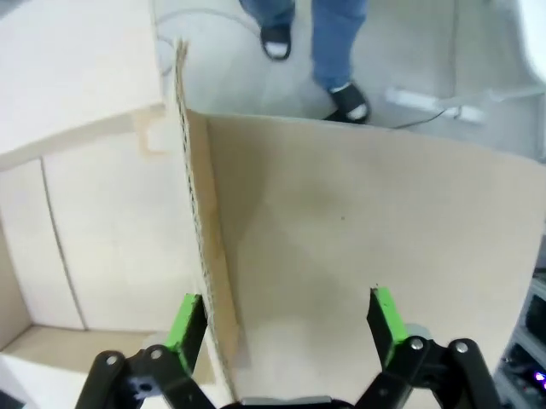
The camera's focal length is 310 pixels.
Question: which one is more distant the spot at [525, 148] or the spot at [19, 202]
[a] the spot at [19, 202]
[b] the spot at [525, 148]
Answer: b

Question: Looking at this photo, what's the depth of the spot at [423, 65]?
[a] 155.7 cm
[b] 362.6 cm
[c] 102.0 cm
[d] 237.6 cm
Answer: c

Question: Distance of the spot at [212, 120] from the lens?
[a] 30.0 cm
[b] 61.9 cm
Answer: a

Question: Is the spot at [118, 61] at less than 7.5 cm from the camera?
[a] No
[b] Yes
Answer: a

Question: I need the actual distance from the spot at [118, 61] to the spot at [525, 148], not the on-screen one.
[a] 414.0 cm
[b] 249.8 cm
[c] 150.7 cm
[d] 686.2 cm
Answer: c

